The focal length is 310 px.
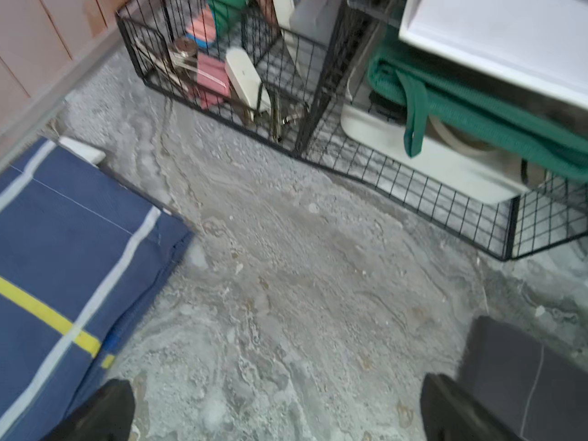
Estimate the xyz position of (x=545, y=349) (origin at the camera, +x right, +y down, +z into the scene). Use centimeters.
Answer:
(20.7, 9.9, 26.6)

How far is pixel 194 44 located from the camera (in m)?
0.309

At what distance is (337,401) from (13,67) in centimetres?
44.2

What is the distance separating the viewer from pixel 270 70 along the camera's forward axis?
337 millimetres

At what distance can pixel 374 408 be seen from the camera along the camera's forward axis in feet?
0.759

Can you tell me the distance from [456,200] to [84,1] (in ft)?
1.558

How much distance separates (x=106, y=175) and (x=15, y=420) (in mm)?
172

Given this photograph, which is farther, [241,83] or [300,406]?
[241,83]

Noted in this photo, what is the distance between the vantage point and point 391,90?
218mm

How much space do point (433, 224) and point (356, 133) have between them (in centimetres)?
10.9

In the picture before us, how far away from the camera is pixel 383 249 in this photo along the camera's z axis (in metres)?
0.279

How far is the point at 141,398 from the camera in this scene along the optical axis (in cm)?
21.4

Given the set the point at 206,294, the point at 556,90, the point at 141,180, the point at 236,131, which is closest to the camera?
the point at 556,90

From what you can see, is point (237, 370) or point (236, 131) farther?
point (236, 131)

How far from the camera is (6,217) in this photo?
0.748 ft

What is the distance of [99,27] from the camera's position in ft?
1.257

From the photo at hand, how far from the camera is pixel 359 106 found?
27.0 centimetres

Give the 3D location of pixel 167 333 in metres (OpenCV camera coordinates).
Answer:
(-0.098, 0.080, 0.231)

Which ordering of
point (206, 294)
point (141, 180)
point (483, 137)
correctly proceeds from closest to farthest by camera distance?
point (483, 137) → point (206, 294) → point (141, 180)

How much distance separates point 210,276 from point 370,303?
5.28 inches

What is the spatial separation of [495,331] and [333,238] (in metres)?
0.151

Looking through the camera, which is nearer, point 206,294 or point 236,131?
point 206,294

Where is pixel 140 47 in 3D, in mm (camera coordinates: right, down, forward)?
(-148, -156, 283)
